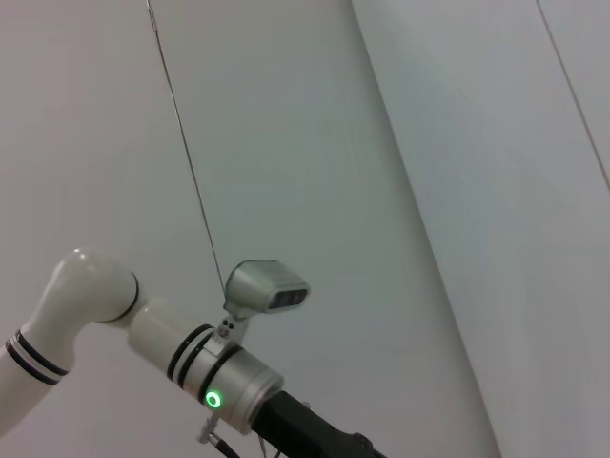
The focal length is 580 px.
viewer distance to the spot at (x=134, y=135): 1023 millimetres
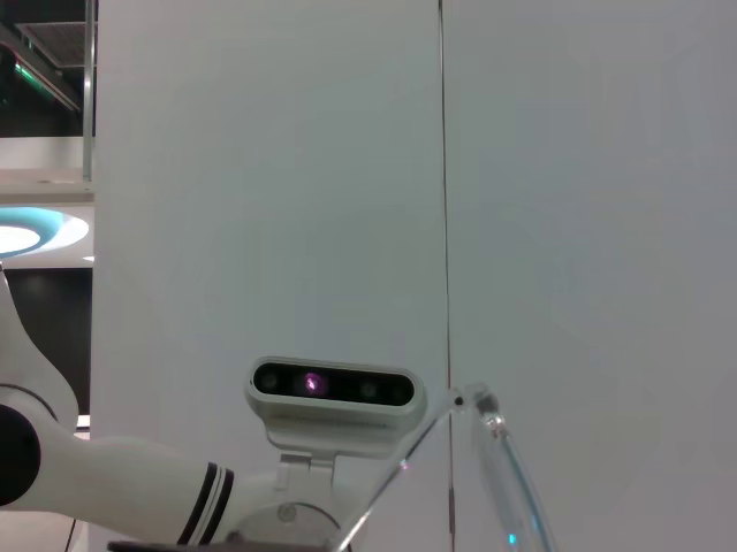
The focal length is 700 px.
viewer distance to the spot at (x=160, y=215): 841 millimetres
